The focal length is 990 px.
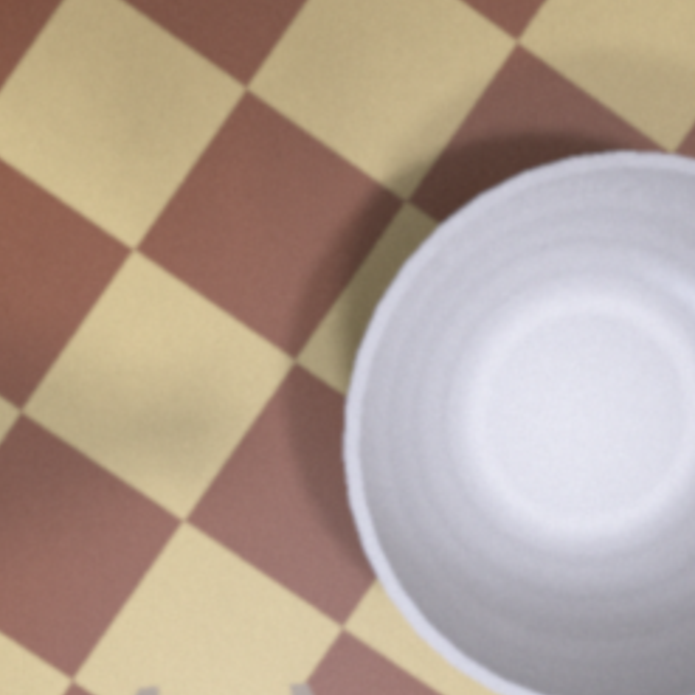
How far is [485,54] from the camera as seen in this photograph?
232 millimetres

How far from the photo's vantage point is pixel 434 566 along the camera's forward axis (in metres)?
0.228

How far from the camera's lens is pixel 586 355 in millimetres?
239

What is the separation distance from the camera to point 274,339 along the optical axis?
0.770 ft

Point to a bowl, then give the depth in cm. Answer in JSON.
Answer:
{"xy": [626, 437], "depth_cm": 24.2}

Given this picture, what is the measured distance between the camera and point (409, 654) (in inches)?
9.74
